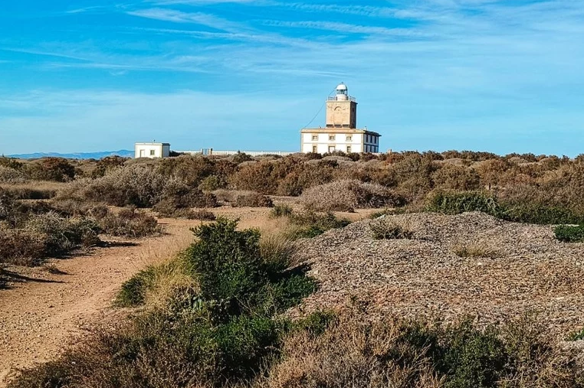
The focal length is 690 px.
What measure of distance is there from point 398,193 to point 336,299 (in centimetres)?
2205

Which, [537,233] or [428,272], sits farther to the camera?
[537,233]

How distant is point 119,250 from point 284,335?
478 inches

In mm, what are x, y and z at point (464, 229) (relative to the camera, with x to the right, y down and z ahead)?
(3927, 818, 15819)

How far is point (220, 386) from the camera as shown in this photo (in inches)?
211

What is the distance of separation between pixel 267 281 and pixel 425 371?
5.27m

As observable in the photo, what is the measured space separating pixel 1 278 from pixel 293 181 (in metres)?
22.7

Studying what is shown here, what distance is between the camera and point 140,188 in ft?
91.5

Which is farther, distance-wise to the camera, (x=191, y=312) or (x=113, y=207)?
(x=113, y=207)

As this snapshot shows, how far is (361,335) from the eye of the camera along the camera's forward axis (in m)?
5.00

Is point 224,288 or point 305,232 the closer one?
point 224,288

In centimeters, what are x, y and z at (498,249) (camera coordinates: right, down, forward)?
(378, 101, 1275)

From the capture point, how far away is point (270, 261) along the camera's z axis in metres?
10.7

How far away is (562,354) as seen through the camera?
5084mm

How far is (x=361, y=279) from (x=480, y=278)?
5.71 feet

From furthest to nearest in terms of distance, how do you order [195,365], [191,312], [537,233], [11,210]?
[11,210] > [537,233] > [191,312] > [195,365]

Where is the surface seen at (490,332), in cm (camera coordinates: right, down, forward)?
(163, 114, 572)

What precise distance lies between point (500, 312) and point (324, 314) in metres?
2.37

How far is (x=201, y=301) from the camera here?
8786 millimetres

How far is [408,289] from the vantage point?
9351mm

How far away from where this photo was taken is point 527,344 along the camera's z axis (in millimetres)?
5099

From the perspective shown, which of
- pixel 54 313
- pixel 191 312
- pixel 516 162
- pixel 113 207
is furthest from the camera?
pixel 516 162

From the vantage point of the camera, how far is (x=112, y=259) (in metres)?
15.7
